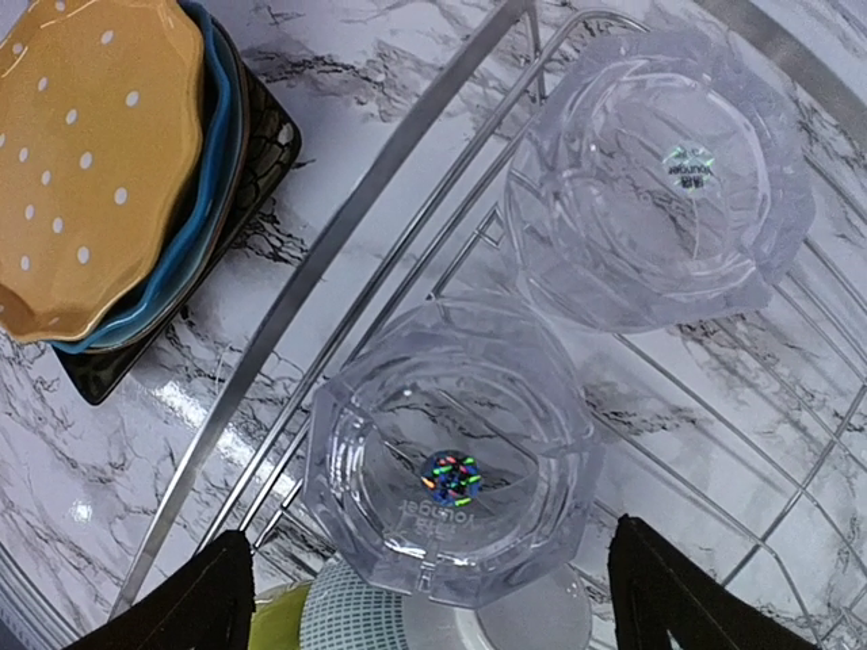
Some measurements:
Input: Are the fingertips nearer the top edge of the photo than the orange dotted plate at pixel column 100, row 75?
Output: No.
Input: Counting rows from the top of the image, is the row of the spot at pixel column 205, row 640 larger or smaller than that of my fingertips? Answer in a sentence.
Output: The row number is larger for the spot at pixel column 205, row 640.
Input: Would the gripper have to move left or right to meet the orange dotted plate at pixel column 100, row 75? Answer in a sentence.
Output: To grasp the orange dotted plate at pixel column 100, row 75, the jaws have to slide left.
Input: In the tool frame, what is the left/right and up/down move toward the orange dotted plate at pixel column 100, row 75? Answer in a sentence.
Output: The sideways and vertical offset from the gripper's axis to the orange dotted plate at pixel column 100, row 75 is 6.4 inches to the left and 4.8 inches up.
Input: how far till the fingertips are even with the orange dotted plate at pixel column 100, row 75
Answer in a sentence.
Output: The remaining forward travel before the fingers are even with the orange dotted plate at pixel column 100, row 75 is 5.8 inches.
